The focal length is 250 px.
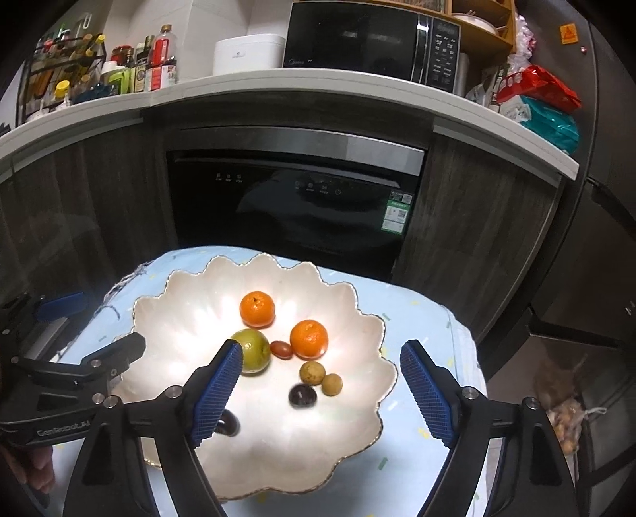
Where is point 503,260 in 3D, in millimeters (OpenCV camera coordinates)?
(410, -32, 436)

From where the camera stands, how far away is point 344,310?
286mm

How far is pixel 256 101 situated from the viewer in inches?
14.47

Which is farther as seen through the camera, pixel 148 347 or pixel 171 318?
pixel 171 318

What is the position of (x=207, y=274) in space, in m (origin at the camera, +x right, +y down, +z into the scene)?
(-0.149, -0.001, 0.295)

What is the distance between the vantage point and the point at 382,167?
40.5cm

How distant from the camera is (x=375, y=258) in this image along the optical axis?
1.708 ft

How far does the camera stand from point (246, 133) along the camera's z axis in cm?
40.8

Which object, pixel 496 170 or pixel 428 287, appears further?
pixel 428 287

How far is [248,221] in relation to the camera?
53.5 centimetres

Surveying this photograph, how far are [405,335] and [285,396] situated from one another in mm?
181

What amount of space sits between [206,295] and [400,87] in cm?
42.2

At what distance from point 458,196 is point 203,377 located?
47.7cm

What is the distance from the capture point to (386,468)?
0.573 ft

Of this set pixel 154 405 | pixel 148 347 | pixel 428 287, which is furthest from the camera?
pixel 428 287

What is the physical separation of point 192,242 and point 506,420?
0.72 m

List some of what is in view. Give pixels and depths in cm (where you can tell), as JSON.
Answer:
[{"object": "bag", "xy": [565, 414]}, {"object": "green fruit", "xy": [251, 350], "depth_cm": 22.8}, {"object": "white scalloped bowl", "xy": [179, 310], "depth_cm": 26.7}, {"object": "small red fruit", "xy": [281, 349], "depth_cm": 26.3}, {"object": "dark plum", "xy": [302, 396], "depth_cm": 21.5}, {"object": "microwave", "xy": [370, 44]}]

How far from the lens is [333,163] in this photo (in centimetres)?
42.2
